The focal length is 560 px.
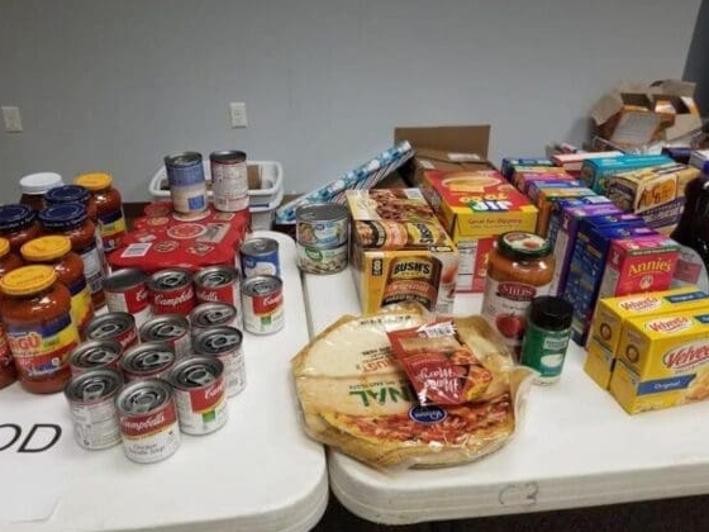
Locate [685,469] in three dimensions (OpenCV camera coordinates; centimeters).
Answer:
(47, 29, 80)

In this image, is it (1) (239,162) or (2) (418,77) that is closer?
(1) (239,162)

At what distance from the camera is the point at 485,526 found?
59.8 inches

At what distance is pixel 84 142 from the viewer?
8.81 ft

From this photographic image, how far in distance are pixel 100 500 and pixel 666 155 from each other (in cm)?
134

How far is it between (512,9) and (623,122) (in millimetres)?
718

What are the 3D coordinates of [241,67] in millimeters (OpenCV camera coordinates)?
(-521, -911, 2583)

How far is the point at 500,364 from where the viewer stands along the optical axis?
89cm

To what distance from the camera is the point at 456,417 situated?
0.82 m

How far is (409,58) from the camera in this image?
2.64m

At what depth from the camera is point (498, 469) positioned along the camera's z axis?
78 cm

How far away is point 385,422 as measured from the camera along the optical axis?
2.65 ft

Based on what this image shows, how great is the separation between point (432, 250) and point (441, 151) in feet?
5.34

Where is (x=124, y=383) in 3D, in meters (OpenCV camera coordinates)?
(-0.32, 0.16, 0.79)

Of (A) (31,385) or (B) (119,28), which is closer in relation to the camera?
(A) (31,385)

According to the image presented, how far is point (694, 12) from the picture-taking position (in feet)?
8.81

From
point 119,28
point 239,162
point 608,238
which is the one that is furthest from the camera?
point 119,28

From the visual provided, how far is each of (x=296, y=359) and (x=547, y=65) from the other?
2.35 m

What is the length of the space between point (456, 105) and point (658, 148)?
3.02ft

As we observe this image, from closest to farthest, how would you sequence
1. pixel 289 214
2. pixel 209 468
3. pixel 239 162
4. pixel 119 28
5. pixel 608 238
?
1. pixel 209 468
2. pixel 608 238
3. pixel 239 162
4. pixel 289 214
5. pixel 119 28

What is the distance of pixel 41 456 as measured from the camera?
2.58ft

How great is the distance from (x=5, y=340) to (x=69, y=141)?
2103mm

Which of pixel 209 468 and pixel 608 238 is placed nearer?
pixel 209 468
